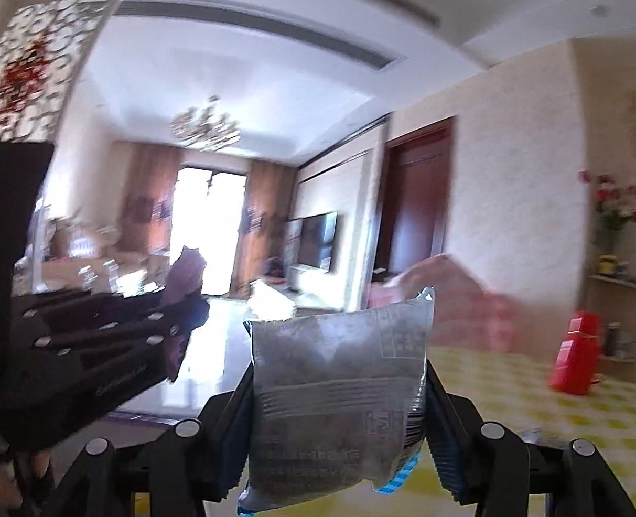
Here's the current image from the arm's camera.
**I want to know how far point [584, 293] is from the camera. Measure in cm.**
111.9 cm

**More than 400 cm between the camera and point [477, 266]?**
No

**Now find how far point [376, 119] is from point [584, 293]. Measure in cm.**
271.2 cm

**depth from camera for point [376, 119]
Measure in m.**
3.196 m

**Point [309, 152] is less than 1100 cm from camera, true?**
Yes

